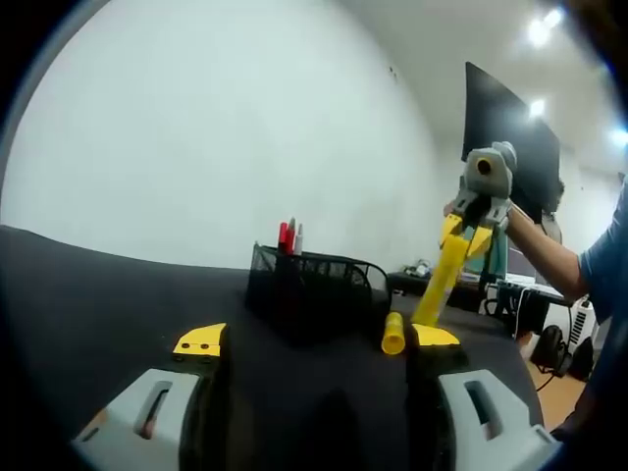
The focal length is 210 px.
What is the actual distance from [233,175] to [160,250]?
0.945 ft

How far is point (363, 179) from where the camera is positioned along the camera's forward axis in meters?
0.973

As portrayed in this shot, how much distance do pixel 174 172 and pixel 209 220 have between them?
0.164 meters

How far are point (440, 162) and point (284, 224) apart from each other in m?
2.343

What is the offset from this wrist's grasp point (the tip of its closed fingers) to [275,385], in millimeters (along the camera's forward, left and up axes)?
(11, 33, -72)

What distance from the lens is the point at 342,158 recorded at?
851 mm

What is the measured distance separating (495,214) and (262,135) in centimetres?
62.3

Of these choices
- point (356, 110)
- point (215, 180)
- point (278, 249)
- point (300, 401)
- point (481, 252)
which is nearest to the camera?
point (300, 401)

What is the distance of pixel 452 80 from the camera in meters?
1.116

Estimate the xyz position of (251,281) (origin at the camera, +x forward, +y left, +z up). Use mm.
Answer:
(309, 104, -71)

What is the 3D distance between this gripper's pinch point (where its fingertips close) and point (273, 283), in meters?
0.154

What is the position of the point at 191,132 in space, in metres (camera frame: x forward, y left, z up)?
(0.421, 0.331, 0.269)

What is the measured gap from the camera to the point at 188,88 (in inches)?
14.76

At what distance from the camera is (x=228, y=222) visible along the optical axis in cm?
54.4

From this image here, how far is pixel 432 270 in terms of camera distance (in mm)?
1532

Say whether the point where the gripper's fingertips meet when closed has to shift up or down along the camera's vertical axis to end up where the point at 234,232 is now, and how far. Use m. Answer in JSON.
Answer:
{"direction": "up", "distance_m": 0.061}

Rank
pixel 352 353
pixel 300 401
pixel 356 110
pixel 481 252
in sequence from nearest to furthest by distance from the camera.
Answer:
1. pixel 300 401
2. pixel 481 252
3. pixel 352 353
4. pixel 356 110

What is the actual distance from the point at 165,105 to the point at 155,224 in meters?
0.311

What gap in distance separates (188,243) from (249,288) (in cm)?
28.4

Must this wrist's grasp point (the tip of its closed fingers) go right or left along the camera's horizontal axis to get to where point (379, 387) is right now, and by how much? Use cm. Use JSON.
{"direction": "right", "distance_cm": 5.9}

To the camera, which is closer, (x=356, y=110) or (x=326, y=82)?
(x=326, y=82)

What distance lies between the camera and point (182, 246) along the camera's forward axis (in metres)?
0.455

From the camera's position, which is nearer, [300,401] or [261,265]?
[300,401]

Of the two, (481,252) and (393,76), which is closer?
(481,252)

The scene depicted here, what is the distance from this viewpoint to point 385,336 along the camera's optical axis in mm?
230

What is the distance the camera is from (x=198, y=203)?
47.5 centimetres

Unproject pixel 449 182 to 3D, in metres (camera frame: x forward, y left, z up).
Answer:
(1.921, -1.462, 0.598)
